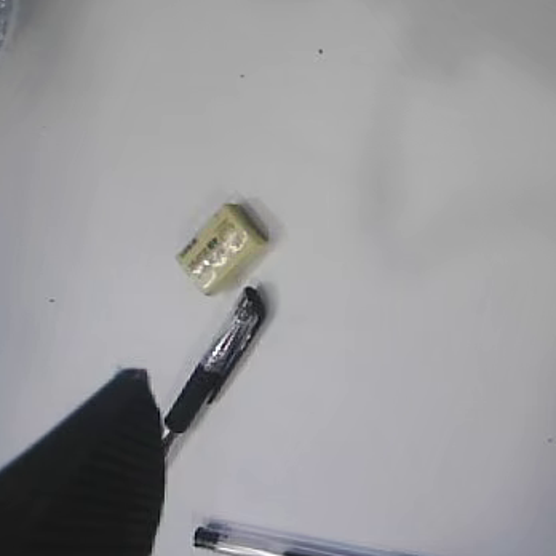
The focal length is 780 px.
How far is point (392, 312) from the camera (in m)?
0.30
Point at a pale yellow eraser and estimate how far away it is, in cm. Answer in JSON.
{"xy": [227, 245], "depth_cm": 31.1}
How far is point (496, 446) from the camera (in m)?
0.28
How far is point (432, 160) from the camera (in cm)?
29.2
